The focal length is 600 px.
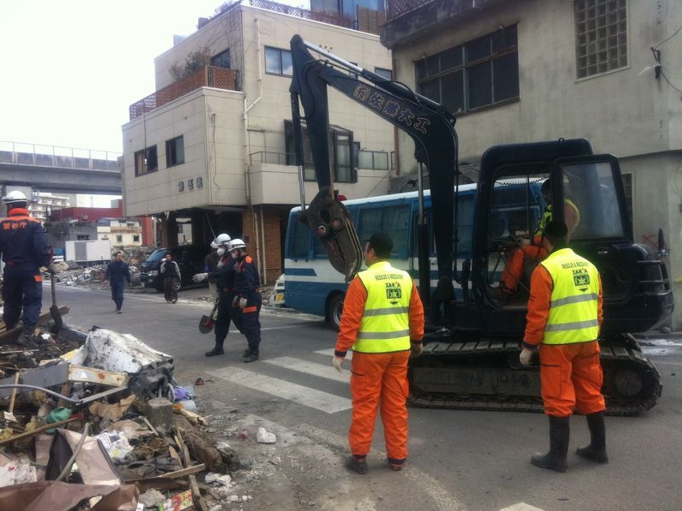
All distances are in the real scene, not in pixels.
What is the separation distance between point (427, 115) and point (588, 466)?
3964 mm

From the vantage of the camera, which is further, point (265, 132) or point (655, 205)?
point (265, 132)

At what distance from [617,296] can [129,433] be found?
4842 mm

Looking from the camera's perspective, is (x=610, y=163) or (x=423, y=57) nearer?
(x=610, y=163)

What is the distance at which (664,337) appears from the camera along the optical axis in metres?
10.5

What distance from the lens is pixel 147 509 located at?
404 centimetres

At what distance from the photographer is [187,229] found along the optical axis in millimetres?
33817

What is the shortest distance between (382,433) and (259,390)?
2.25 metres

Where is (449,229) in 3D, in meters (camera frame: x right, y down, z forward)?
(1.24, -0.30, 6.89)

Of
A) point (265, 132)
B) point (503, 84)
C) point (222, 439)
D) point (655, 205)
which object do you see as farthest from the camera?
point (265, 132)

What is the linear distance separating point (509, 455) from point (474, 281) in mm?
2033

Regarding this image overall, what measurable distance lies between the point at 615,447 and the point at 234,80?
75.4 ft

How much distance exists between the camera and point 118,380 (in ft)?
19.2

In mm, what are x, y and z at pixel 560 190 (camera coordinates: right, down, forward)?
(2240, -665, 6140)

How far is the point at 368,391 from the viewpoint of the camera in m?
4.73

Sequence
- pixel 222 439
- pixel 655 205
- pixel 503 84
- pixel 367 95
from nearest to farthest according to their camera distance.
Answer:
pixel 222 439, pixel 367 95, pixel 655 205, pixel 503 84

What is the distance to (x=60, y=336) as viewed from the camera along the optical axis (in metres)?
9.37

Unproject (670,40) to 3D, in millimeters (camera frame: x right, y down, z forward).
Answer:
(5959, -3889, 10888)

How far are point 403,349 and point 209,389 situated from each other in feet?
12.1

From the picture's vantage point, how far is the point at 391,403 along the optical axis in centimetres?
479

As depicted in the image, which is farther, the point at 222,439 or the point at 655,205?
the point at 655,205

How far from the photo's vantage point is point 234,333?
1208 cm

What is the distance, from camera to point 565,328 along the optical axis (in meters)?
4.67
